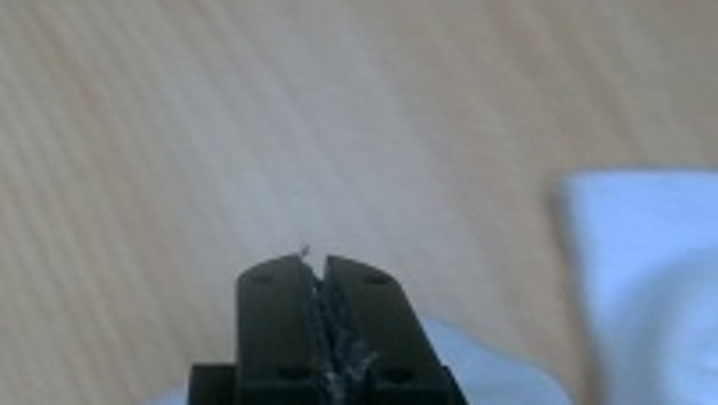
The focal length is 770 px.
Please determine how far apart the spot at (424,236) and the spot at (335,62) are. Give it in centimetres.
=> Straight line: 5.2 centimetres.
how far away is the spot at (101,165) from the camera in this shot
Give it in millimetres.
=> Depth: 178 millimetres.
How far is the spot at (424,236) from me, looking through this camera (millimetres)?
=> I'd estimate 191 millimetres.
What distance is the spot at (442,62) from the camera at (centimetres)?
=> It's roughly 21.7 centimetres from the lens.
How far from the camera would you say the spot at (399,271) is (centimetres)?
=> The spot at (399,271) sits about 18.5 centimetres away.
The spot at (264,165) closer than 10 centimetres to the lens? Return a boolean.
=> false
